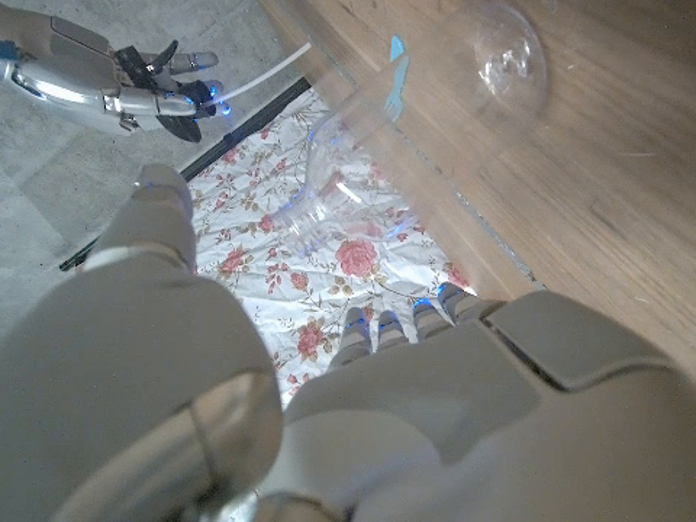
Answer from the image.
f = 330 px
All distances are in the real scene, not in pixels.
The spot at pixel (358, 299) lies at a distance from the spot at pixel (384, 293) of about 54 millimeters.
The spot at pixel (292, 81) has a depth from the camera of 980 millimeters.
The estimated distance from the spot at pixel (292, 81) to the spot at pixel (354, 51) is 685 millimeters.
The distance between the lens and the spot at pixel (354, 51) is 371 millimeters.
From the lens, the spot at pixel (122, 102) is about 326 millimeters away.
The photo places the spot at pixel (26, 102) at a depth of 768 millimeters.
